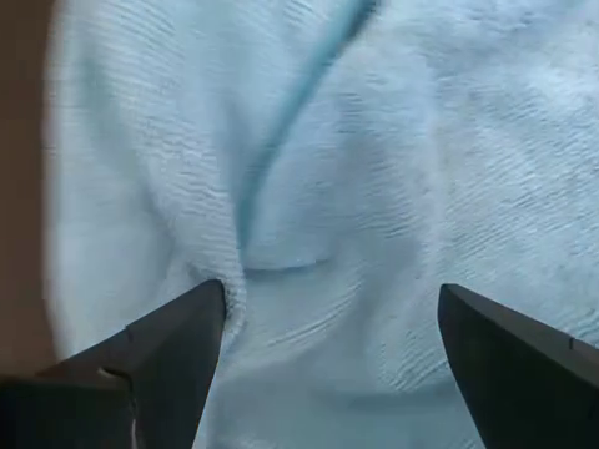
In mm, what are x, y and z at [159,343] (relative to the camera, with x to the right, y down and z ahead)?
(-23, 20, 67)

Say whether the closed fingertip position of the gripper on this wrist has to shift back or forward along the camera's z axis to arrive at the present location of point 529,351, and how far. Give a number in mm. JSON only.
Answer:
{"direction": "back", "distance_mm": 38}

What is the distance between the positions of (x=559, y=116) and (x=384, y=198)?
0.059m

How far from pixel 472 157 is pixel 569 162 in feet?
0.098

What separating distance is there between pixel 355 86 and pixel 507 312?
0.071 metres

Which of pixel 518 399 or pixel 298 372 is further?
pixel 298 372

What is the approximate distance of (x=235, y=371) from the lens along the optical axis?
12.7cm

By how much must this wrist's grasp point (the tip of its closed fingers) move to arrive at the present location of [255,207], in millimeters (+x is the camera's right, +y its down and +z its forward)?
(-23, -24, 9)

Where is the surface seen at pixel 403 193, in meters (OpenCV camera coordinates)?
(0.031, -0.009, 0.120)

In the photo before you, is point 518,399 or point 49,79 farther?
point 49,79

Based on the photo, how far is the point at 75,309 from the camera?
4.84 inches

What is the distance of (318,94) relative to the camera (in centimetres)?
11.5

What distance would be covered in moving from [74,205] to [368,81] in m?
0.092

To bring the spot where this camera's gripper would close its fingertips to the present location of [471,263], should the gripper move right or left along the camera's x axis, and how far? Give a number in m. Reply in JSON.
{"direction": "right", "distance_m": 0.043}

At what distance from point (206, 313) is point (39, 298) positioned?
0.088 m

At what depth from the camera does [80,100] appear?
4.20 inches

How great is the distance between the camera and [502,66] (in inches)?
4.72

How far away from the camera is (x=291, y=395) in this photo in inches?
5.10

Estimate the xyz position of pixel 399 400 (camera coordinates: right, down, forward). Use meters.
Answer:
(0.032, 0.057, 0.129)

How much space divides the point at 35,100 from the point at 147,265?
66mm

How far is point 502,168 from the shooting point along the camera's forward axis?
122 millimetres

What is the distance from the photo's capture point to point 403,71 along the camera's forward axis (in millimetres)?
117

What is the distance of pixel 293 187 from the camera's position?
0.119 m

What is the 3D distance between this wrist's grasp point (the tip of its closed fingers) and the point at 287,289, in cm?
2.2

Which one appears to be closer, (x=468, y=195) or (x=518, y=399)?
(x=518, y=399)
